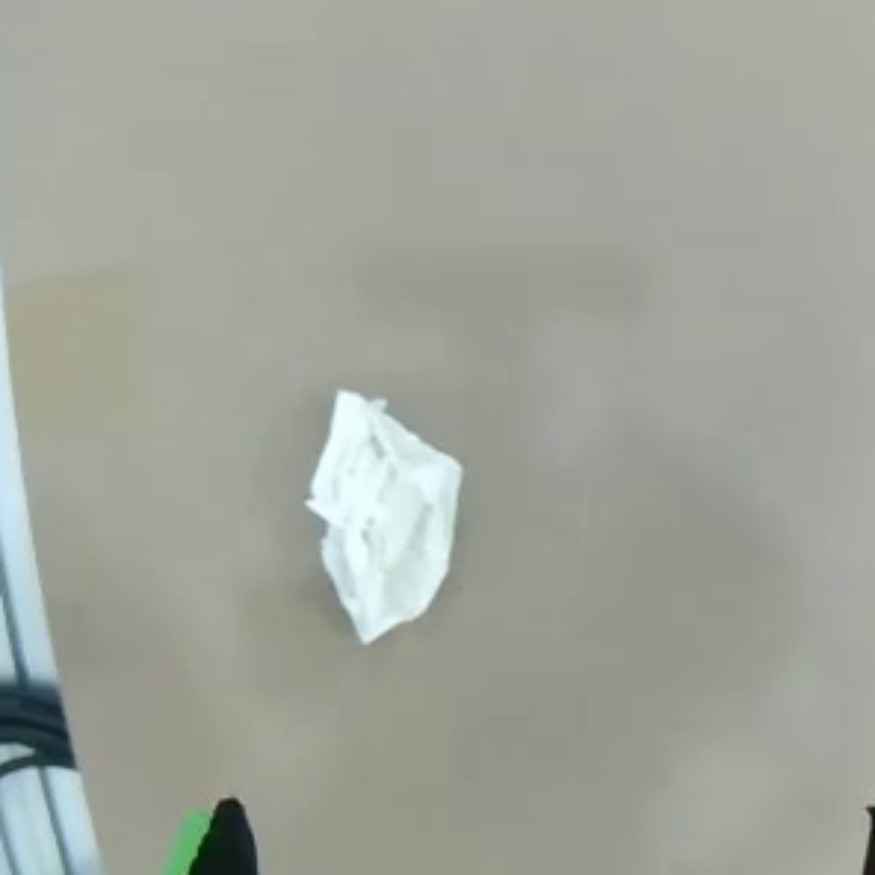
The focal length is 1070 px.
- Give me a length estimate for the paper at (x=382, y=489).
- 6.1cm
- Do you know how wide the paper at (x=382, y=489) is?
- 4.0cm
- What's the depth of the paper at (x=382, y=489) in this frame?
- 28.7cm
